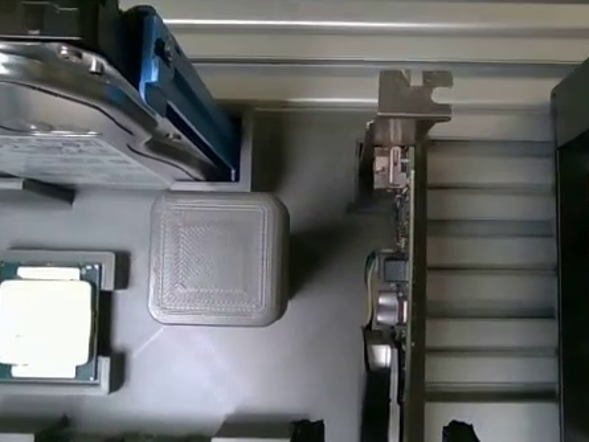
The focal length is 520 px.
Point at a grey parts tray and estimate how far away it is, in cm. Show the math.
Location: (217, 274)
Endpoints: (149, 257), (286, 260)
Span in the image = sqrt((286 - 149)**2 + (260 - 257)**2) = 137 px
Real span ~ 2.9 cm
Distance from the camera = focal length * real span / span in the image = 520 * 2.9 / 137 = 11.0 cm
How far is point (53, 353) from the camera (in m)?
0.23
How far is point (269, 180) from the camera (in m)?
0.25
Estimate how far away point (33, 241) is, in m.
0.25
